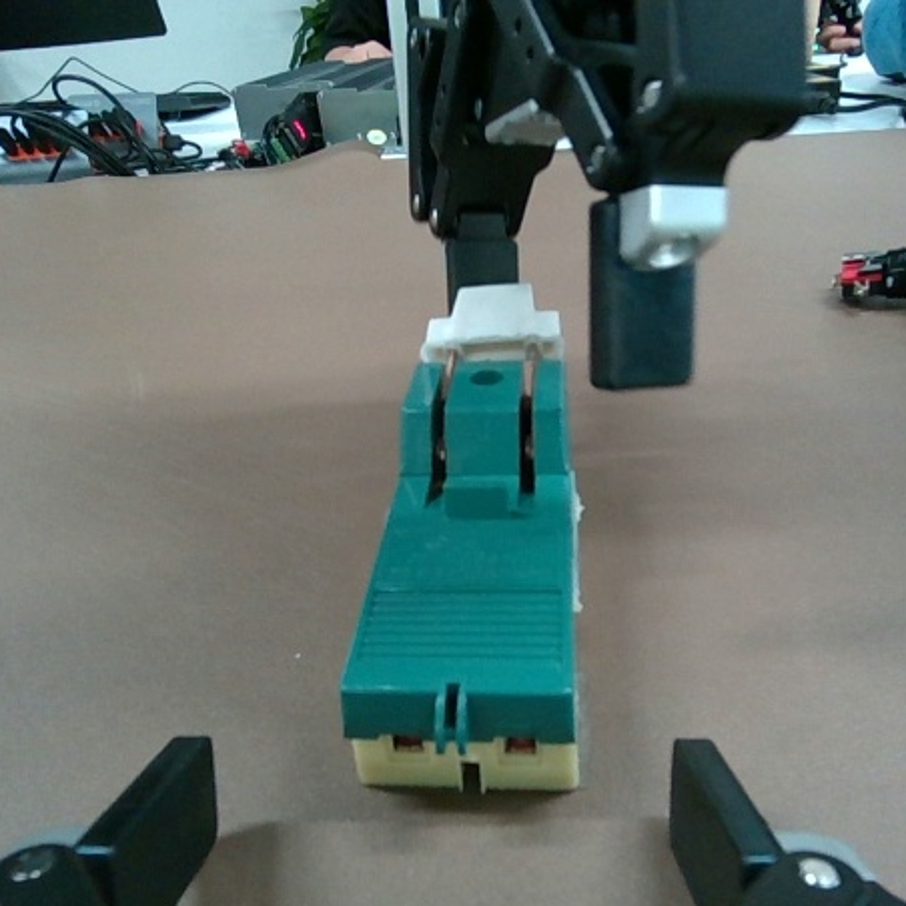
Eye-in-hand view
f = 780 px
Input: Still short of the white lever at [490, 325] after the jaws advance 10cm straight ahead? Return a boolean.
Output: False
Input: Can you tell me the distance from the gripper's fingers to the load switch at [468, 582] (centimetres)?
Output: 4.4cm.
